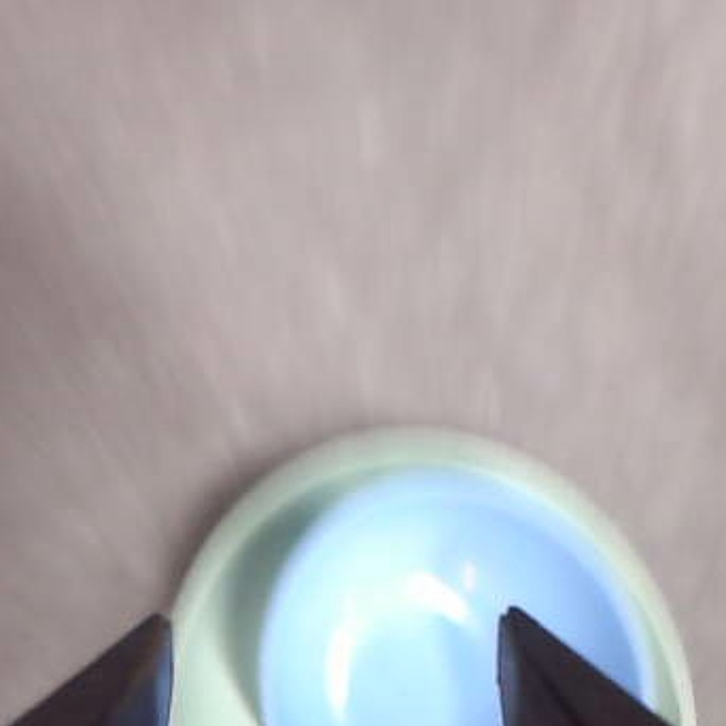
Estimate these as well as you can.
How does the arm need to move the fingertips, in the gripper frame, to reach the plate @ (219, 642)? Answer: It's 4.5 cm to the left, 13.3 cm down and 19.6 cm forward.
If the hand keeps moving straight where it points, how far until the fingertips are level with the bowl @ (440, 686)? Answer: Looks like 20.6 cm.
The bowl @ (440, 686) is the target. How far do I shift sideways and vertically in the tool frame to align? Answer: The alignment correction needed for the bowl @ (440, 686) in the gripper's frame is 3.8 cm to the right and 16.0 cm down.
